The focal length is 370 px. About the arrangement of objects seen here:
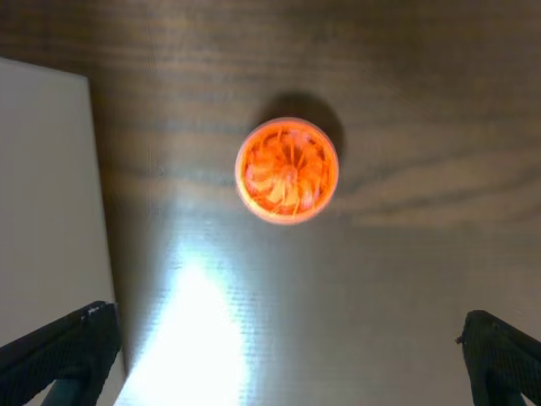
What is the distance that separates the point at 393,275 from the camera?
22.0cm

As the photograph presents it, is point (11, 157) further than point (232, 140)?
No

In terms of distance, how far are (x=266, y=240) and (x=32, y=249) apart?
0.374ft

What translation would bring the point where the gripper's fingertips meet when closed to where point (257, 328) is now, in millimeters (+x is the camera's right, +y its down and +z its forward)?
(-12, 44, 133)

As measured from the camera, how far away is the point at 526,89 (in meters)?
0.196

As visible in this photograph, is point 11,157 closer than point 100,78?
Yes

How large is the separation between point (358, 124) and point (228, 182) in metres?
0.080

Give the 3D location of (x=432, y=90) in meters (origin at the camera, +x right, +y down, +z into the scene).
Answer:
(0.089, -0.062, 0.196)

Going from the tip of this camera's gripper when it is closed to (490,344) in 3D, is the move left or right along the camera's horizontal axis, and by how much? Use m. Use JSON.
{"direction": "right", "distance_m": 0.046}

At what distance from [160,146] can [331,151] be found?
93 millimetres

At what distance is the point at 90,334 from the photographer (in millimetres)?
87

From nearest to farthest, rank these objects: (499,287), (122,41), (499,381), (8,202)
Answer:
1. (499,381)
2. (8,202)
3. (122,41)
4. (499,287)

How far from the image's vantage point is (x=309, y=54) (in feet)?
0.631

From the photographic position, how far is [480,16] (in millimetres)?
188

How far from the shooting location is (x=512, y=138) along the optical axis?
202 mm

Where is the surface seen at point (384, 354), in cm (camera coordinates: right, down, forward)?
(7.4, 9.8, 23.3)

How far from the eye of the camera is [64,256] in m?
0.169

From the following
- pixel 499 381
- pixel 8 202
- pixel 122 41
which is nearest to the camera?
pixel 499 381

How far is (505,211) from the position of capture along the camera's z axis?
0.211m

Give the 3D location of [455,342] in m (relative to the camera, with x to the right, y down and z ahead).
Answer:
(0.120, 0.090, 0.231)

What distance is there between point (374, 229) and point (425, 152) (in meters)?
0.052

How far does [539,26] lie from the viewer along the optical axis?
0.189 meters

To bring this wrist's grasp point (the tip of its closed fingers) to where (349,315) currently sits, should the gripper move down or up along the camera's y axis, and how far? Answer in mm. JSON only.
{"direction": "down", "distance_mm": 35}

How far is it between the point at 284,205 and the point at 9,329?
121 mm

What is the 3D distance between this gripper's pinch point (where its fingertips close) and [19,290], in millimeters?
106

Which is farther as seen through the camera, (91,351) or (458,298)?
(458,298)

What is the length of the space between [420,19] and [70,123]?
185 mm
